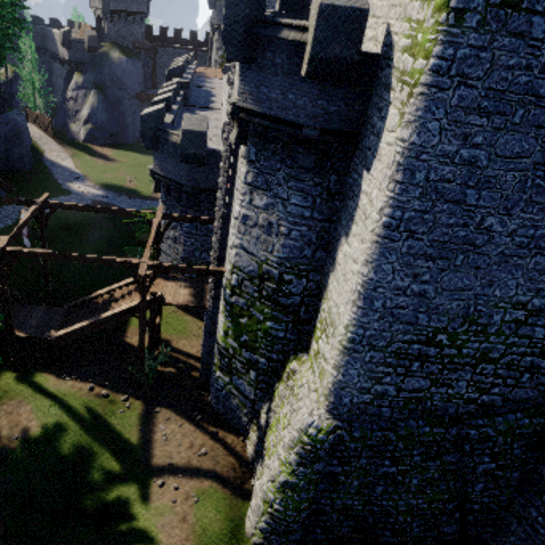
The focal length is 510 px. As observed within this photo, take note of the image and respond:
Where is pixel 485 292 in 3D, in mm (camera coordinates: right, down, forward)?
(5813, 700, 15115)

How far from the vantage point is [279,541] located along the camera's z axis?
17322 mm

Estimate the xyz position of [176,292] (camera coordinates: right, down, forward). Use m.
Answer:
(-4.87, 1.10, 24.91)

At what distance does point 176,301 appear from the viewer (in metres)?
24.1

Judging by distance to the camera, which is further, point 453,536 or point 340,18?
point 453,536

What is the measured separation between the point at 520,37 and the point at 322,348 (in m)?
9.90

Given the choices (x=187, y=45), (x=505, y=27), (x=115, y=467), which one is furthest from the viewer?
(x=187, y=45)

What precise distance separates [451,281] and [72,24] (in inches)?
3101

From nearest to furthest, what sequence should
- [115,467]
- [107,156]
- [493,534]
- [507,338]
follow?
[507,338] < [493,534] < [115,467] < [107,156]

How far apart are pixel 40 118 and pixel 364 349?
6002 centimetres

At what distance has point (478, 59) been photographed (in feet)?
40.8

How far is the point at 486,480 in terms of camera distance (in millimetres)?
17536

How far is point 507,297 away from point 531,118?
4.75 m

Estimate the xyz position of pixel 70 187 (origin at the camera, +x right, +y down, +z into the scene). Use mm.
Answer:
(-20395, -8277, 50702)

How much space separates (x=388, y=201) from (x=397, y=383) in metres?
5.91

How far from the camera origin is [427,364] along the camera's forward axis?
16.1m

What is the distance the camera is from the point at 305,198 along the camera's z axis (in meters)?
18.0

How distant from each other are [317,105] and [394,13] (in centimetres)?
288

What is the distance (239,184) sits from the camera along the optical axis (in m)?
19.7

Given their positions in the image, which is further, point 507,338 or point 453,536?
point 453,536

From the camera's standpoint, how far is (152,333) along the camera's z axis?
24.4 m

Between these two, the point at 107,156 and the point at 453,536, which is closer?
the point at 453,536

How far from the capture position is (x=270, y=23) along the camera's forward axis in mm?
16504
